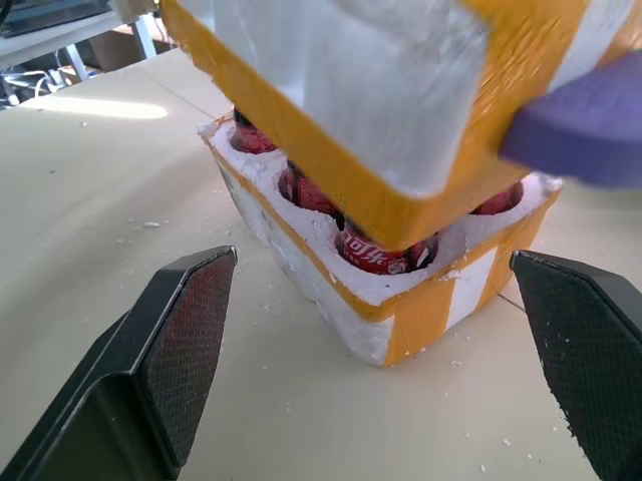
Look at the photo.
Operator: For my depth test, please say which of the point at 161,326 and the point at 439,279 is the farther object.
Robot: The point at 439,279
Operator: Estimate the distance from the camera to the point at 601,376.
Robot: 68 millimetres
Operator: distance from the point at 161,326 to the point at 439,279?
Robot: 184 millimetres
